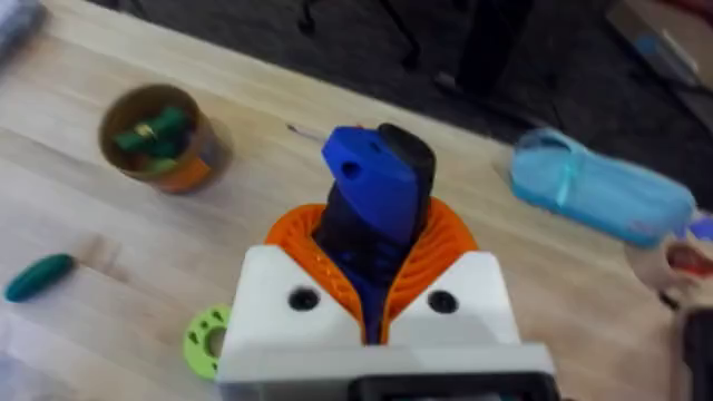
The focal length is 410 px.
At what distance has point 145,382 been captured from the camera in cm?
53.3

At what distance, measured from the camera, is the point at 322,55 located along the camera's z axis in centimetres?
190.4

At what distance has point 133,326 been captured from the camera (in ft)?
1.835

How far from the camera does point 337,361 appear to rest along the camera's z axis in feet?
0.342

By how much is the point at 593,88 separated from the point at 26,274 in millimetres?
2030

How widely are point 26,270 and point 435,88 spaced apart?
63.54 inches

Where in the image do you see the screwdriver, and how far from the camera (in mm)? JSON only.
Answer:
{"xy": [373, 212], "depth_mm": 163}

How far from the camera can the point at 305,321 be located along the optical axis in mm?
121

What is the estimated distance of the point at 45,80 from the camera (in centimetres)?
70.7

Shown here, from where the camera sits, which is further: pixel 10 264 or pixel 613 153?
pixel 613 153

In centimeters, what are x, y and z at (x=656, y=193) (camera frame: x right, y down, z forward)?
(39.1, -0.2, 53.8)

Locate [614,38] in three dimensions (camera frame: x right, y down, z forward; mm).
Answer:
(1178, -728, 1893)

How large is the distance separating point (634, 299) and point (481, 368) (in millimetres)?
596

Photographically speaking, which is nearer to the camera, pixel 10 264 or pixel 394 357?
pixel 394 357

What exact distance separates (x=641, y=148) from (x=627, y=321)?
144.8 cm

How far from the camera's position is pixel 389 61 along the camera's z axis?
1889mm

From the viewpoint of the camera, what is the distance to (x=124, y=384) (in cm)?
53.3
